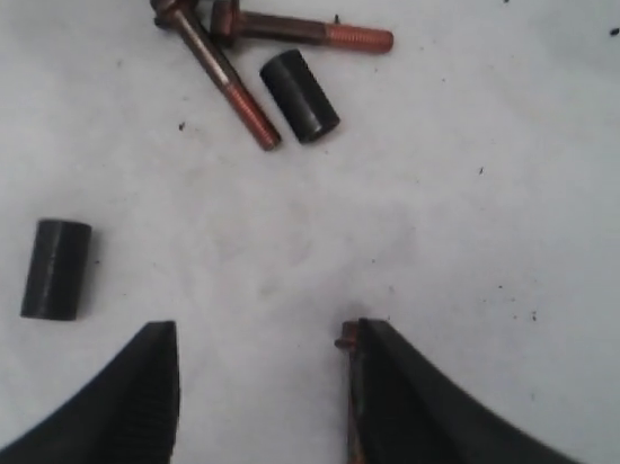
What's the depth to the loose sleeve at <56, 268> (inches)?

7.4 inches.

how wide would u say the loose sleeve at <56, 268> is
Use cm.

1.8 centimeters.

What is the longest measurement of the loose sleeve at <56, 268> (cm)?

3.3 centimeters.

